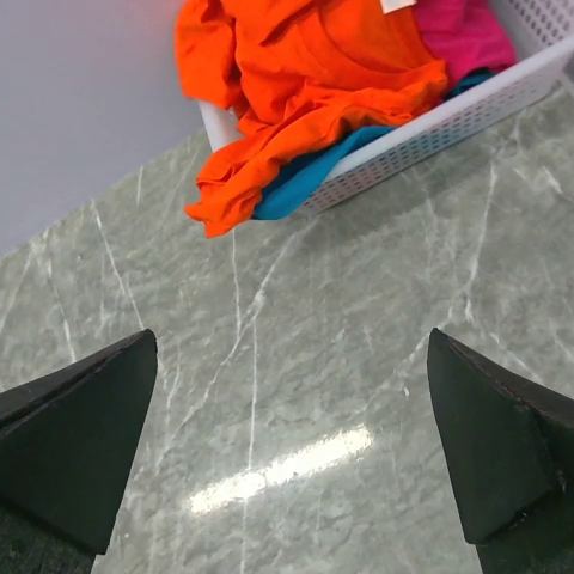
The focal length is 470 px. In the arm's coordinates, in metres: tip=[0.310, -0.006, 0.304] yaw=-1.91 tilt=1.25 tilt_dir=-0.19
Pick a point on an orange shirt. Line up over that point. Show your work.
Orange shirt: at (309, 72)
Going straight down, the gripper lands at: (440, 414)
Offset right in the picture ≈ -0.073 m
Offset up in the picture ≈ 0.300 m
Picture right, in the arm's axes = (cos(yaw), sin(yaw)) = (cos(-1.91), sin(-1.91)) = (-0.333, -0.943)
Picture up, in the arm's axes = (-sin(yaw), cos(yaw)) = (0.943, -0.333)
Move = offset right × picture right + offset up × picture up = -0.073 × (-0.333, -0.943) + 0.300 × (0.943, -0.333) = (0.307, -0.031) m
Goal = tip + move = (0.310, -0.006) + (0.307, -0.031) = (0.617, -0.037) m
Length of the move = √(0.307² + (-0.031)²) = 0.309 m
Lined up to begin with (within 0.02 m)? 0.309 ≥ 0.02, so no
